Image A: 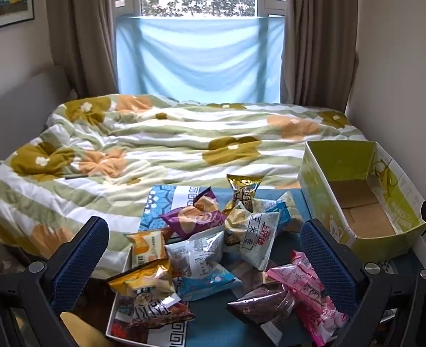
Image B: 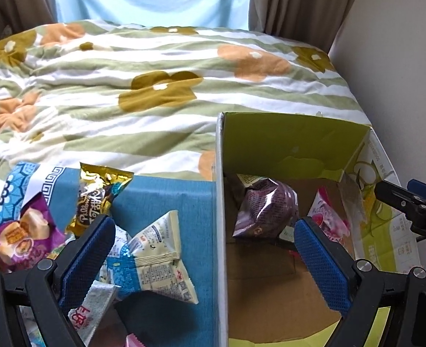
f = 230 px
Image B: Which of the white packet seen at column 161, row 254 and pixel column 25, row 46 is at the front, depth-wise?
the white packet seen at column 161, row 254
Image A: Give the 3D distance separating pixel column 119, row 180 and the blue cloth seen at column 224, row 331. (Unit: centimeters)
74.4 cm
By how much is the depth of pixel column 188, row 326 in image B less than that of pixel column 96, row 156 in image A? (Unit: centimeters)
74.9 cm
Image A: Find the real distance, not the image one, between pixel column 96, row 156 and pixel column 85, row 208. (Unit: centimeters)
33.2 cm
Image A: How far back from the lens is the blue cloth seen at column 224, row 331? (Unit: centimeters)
31.0 cm
